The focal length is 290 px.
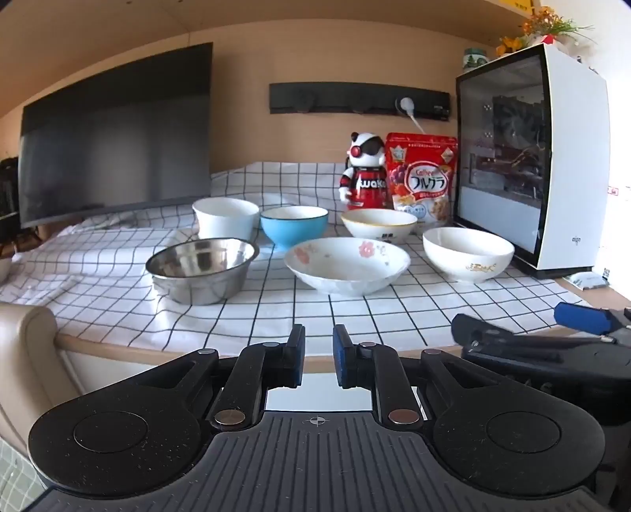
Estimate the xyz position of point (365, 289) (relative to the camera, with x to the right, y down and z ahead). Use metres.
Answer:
(0.064, 0.041, 0.390)

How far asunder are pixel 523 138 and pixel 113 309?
762 millimetres

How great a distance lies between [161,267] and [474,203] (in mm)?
689

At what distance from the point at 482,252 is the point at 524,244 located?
0.301 feet

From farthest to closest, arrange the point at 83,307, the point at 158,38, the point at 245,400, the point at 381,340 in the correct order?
the point at 158,38, the point at 83,307, the point at 381,340, the point at 245,400

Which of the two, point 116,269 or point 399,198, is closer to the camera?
point 116,269

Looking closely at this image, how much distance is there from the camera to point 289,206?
66.6 centimetres

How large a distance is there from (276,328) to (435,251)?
262 millimetres

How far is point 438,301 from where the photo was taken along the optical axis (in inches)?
15.41

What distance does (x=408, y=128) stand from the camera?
0.73 meters

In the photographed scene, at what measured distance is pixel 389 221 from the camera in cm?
63.2

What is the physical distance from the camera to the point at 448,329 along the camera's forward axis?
0.32 metres

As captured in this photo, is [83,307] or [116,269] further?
[116,269]

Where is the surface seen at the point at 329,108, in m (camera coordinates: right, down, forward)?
(0.032, -0.397, 0.711)

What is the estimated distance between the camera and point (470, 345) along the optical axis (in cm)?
13.0

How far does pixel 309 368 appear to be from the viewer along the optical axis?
288 mm

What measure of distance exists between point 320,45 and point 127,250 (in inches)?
27.86

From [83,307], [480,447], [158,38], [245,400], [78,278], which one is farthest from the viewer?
[158,38]

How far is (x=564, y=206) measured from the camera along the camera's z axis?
38.0cm

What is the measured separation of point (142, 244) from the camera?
1.757 feet

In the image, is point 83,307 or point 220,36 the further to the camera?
point 220,36

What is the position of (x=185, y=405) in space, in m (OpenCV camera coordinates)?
(-0.031, 0.034, 0.058)

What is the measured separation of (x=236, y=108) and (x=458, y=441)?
0.84 m
